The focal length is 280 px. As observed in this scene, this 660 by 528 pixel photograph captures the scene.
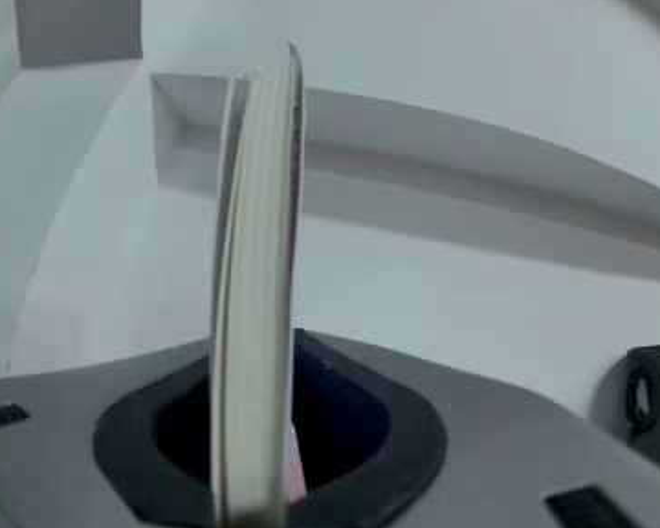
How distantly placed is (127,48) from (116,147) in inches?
7.35

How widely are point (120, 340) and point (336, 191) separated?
0.481m

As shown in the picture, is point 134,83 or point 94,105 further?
point 134,83

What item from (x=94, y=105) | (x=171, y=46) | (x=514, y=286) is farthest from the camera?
(x=514, y=286)

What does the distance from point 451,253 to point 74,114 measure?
707 mm

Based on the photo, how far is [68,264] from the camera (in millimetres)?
301

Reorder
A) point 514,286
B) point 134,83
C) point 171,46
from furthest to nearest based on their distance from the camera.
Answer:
1. point 514,286
2. point 171,46
3. point 134,83

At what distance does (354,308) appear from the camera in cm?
47.6

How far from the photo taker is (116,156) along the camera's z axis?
0.336 meters

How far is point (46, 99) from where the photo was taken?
28.1 cm

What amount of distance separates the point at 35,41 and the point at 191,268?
2.071ft

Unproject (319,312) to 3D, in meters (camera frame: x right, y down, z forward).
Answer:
(-0.016, 0.081, 0.468)

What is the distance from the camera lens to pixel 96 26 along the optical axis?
0.260 meters

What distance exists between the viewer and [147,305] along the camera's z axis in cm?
43.1

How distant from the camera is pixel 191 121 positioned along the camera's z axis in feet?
1.582

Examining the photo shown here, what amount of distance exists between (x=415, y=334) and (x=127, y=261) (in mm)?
529

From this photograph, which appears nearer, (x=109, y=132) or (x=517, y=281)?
(x=109, y=132)

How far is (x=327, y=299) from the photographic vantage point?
47.3 cm

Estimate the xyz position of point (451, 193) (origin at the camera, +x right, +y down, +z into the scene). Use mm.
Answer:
(247, -131, 533)

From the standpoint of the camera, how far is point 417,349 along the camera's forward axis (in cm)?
47.8

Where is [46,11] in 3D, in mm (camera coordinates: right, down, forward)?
(-561, -478, 219)

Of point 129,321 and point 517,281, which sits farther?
point 517,281

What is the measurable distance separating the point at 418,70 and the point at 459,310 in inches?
16.58
